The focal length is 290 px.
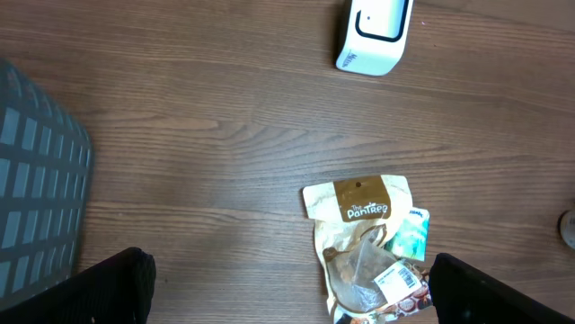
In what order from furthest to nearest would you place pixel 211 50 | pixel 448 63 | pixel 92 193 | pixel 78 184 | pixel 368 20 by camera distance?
pixel 448 63
pixel 211 50
pixel 368 20
pixel 92 193
pixel 78 184

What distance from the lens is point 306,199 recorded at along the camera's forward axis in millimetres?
424

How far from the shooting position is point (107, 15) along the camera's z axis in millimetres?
414

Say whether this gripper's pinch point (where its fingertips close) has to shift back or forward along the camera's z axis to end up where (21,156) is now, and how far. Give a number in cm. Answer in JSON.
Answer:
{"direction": "forward", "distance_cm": 12.2}

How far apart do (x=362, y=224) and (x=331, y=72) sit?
9.42 inches

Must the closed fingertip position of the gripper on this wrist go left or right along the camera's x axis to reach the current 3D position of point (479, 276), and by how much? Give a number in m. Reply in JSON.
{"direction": "right", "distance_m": 0.050}

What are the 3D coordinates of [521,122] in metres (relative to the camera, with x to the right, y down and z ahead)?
(0.418, -0.072, 0.518)

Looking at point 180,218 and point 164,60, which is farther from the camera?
point 164,60

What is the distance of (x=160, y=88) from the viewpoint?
0.412 m

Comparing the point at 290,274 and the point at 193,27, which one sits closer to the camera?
the point at 290,274

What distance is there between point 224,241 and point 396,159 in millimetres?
290

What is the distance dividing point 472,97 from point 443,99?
0.058 meters

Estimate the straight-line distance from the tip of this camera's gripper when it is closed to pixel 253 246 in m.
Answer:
0.322

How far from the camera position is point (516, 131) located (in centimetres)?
51.3

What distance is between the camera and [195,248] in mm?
390

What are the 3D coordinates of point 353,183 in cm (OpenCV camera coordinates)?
(9.3, 2.8, 41.8)

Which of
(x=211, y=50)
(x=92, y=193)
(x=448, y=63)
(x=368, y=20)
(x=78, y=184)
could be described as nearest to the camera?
(x=78, y=184)

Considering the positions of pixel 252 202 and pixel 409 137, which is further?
pixel 409 137

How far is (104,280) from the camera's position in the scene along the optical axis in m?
0.074

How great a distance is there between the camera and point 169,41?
16.72 inches

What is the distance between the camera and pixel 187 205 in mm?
396

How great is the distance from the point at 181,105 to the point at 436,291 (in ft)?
1.306

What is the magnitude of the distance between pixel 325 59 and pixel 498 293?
444 millimetres

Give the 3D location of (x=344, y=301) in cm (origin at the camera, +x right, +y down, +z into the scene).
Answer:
(7.2, 17.8, 37.4)

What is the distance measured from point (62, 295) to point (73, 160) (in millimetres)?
313

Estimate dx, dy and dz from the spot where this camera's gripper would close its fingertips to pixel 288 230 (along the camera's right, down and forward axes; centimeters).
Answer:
(0.1, 6.2, 32.0)

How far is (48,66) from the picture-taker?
15.36 inches
